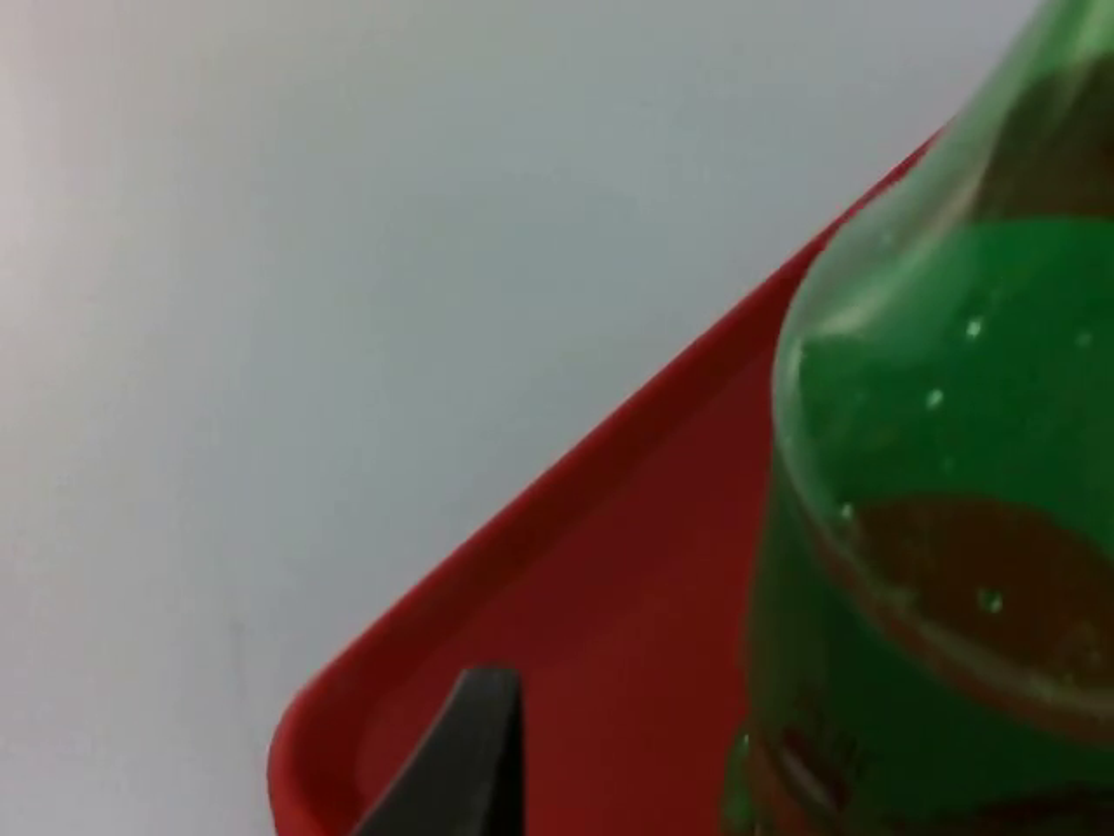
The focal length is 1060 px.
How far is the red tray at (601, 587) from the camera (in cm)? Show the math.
Actual size: about 7.6 cm
Opposite edges: (529, 489), (736, 725)
Size in pixels = sqrt((736 - 529)^2 + (725 - 489)^2) = 314 px
Depth = focal length * actual size / size in pixels = 1060 * 7.6 / 314 = 25.7 cm
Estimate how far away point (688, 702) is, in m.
0.25
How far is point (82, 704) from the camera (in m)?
0.27
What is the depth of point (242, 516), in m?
0.29
